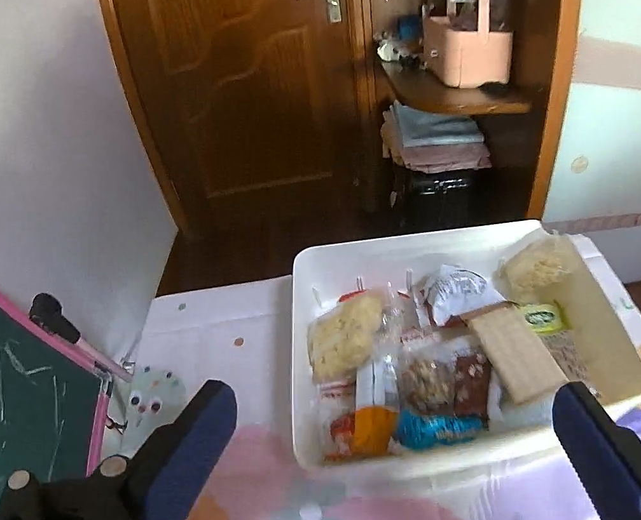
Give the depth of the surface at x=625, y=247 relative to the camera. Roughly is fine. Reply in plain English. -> The depth at the surface at x=625, y=247 is 101cm.
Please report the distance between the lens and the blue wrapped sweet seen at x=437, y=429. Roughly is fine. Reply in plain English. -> The blue wrapped sweet seen at x=437, y=429 has a depth from the camera of 28cm.
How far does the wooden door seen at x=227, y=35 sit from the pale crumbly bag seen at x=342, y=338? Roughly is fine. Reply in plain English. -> The Euclidean distance from the pale crumbly bag seen at x=342, y=338 to the wooden door seen at x=227, y=35 measures 123cm.
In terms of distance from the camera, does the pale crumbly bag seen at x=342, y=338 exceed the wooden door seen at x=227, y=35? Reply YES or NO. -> NO
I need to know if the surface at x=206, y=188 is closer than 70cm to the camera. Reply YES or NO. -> NO
